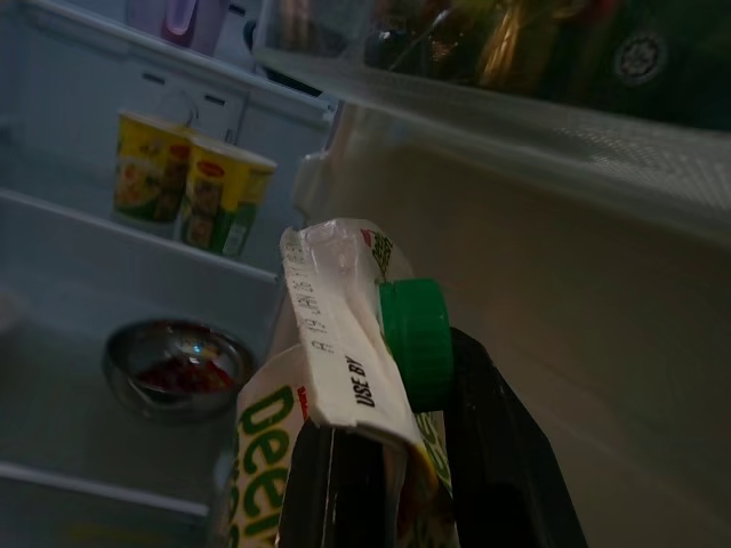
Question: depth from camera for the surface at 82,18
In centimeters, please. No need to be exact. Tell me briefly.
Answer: The depth is 60 centimetres.

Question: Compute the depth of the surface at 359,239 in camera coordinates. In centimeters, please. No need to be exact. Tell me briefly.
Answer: About 10 centimetres.

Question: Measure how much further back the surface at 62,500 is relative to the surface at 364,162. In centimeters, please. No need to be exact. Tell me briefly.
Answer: 17 centimetres behind.

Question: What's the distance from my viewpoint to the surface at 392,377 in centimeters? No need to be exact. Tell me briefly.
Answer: 7 centimetres from the camera.

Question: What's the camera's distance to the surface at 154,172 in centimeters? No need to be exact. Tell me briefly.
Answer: 47 centimetres from the camera.

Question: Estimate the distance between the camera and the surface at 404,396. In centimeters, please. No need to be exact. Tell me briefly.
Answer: Estimated at 7 centimetres.

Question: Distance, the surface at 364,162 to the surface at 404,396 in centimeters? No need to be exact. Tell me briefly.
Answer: Close to 18 centimetres.

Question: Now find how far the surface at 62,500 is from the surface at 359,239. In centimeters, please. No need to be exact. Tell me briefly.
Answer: Estimated: 45 centimetres.

